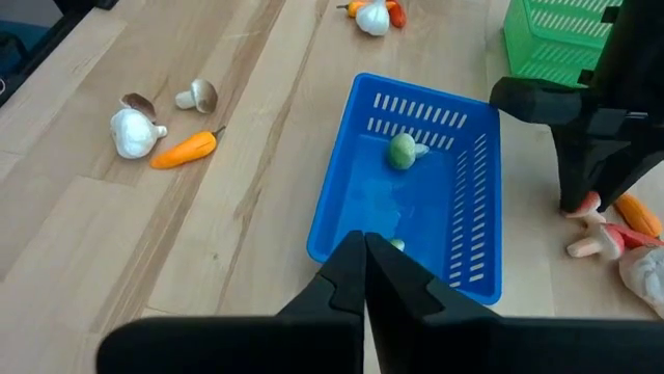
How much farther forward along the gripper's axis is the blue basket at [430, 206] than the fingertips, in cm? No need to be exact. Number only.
15
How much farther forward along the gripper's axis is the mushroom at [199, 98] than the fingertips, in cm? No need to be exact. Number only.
19
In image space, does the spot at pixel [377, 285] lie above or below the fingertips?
below
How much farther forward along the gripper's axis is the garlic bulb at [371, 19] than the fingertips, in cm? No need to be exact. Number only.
29
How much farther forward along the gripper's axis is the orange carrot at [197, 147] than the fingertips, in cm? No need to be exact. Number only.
17
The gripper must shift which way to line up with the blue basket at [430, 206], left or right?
right
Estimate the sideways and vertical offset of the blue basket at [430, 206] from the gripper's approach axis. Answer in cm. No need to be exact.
right 7 / down 5
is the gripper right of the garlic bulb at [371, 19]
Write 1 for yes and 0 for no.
0
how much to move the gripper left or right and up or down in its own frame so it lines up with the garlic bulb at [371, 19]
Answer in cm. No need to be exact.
right 3 / up 10
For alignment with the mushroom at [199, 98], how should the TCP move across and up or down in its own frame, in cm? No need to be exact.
left 12 / up 3
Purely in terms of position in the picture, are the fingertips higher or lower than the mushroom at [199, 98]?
lower
